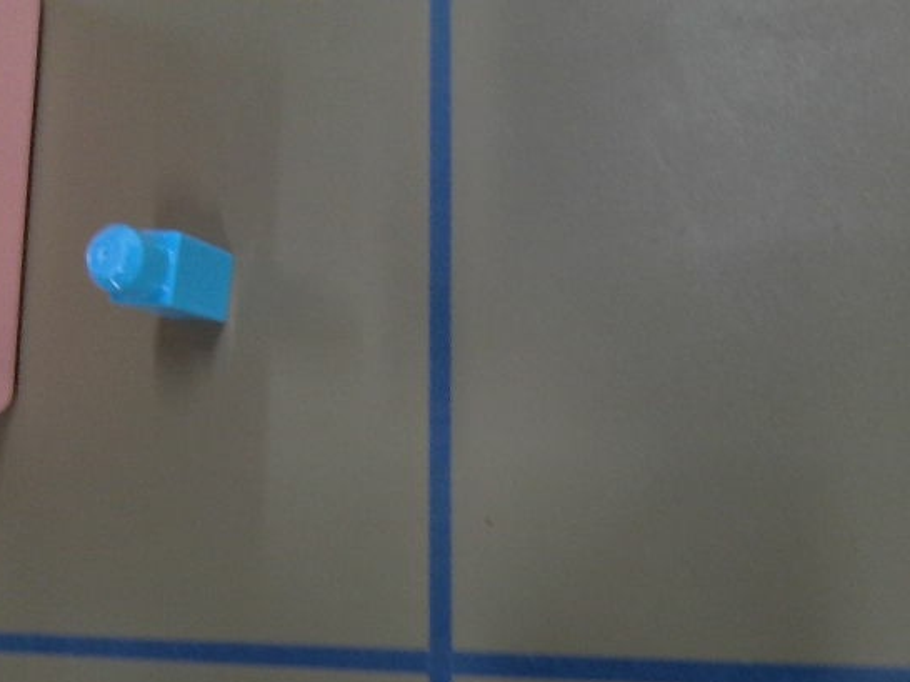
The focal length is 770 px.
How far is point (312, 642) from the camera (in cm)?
32.8
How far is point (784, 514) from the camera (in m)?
0.285
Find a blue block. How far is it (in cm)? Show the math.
Position in the image: (167, 274)
Edges: (87, 263), (231, 282)
Size in the image = √((231 - 87)² + (282 - 263)²) = 145 px
True size ≈ 6.1 cm
Depth = focal length · true size / size in the image = 770 · 6.1 / 145 = 32.4 cm
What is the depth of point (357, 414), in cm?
33.1
